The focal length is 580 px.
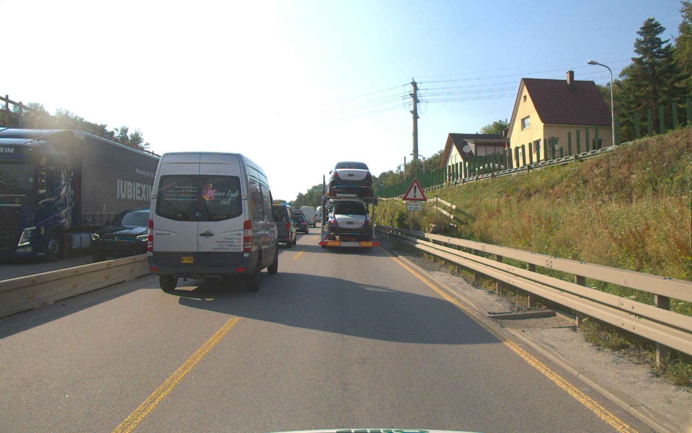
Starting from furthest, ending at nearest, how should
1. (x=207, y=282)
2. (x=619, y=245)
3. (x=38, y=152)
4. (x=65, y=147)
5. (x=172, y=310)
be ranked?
(x=65, y=147) > (x=38, y=152) > (x=619, y=245) > (x=207, y=282) > (x=172, y=310)

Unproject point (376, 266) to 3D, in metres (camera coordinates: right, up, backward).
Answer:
(0.77, -1.57, -18.02)

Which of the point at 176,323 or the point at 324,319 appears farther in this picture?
the point at 324,319

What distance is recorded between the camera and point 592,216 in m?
15.8

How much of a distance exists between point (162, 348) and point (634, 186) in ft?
63.6

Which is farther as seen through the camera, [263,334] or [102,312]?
[102,312]

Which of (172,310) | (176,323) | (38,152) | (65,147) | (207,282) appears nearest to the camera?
(176,323)

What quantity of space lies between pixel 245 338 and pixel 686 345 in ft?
15.7

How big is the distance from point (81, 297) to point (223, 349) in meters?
5.43

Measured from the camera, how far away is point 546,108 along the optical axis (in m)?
58.2

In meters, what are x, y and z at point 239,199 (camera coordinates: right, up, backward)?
(-1.97, 0.23, -10.24)

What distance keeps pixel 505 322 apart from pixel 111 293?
742cm

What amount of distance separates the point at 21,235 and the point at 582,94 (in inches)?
2220

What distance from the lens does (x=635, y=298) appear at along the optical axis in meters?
6.80

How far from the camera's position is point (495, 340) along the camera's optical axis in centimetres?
726

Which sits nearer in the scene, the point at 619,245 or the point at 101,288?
the point at 101,288

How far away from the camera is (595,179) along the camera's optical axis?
2352cm

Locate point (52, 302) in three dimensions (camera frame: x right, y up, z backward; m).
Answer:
(-5.00, -1.43, -9.73)

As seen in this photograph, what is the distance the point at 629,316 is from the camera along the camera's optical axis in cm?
598

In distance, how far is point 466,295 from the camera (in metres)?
11.0

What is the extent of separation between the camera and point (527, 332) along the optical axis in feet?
24.7

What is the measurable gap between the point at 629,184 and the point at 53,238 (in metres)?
19.9

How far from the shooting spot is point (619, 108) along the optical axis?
215ft
